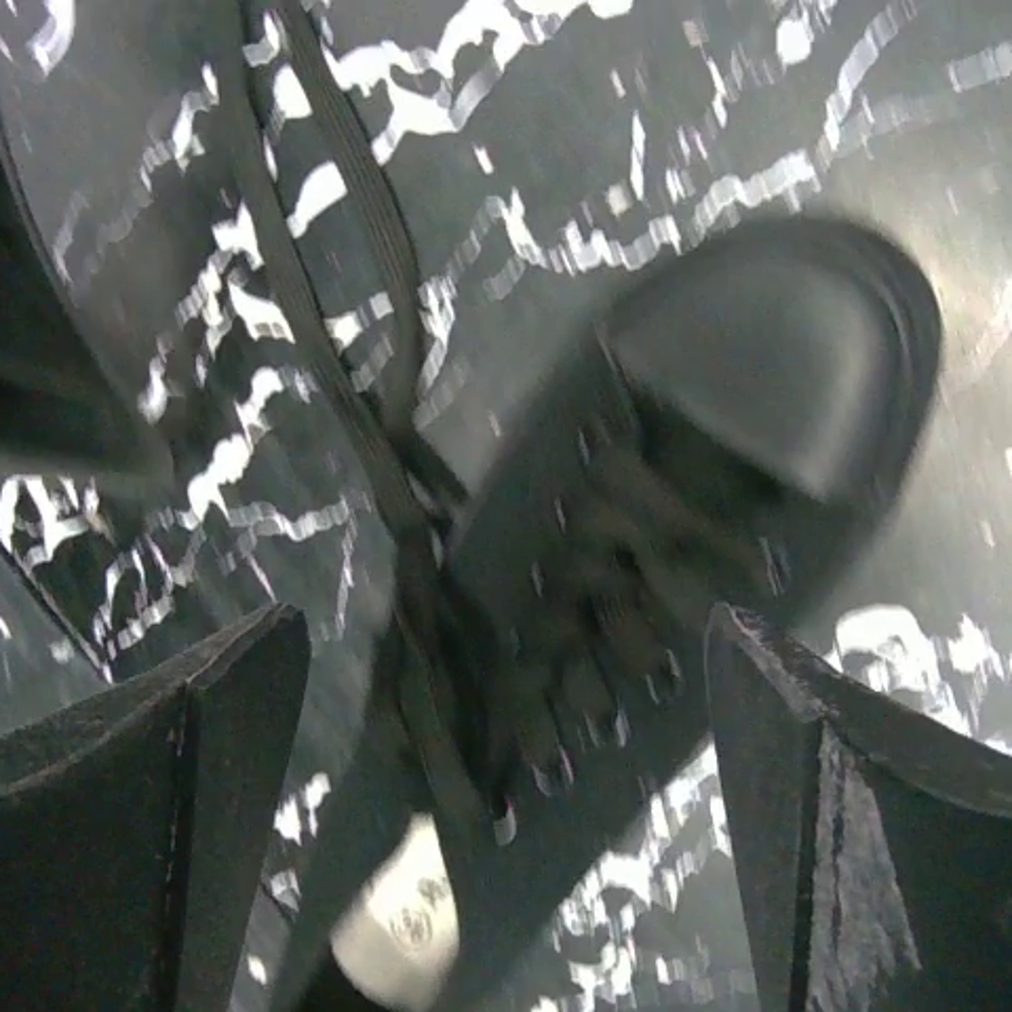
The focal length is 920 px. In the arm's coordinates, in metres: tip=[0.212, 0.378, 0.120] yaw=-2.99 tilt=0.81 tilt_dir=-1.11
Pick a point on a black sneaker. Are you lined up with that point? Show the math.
Black sneaker: pixel (692, 483)
Spot straight below the gripper: (588, 567)
Offset right in the picture ≈ 0.022 m
Offset up in the picture ≈ 0.019 m
Picture right, in the arm's axes = (cos(yaw), sin(yaw)) = (cos(-2.99), sin(-2.99)) = (-0.989, -0.151)
Picture up, in the arm's axes = (-sin(yaw), cos(yaw)) = (0.151, -0.989)
Move = offset right * picture right + offset up * picture up = 0.022 * (-0.989, -0.151) + 0.019 * (0.151, -0.989) = (-0.019, -0.022) m
Target = tip + move = (0.212, 0.378) + (-0.019, -0.022) = (0.193, 0.356) m
Length of the move = sqrt((-0.019)^2 + (-0.022)^2) = 0.029 m
Lined up (within 0.02 m)? 0.029 >= 0.02, so no
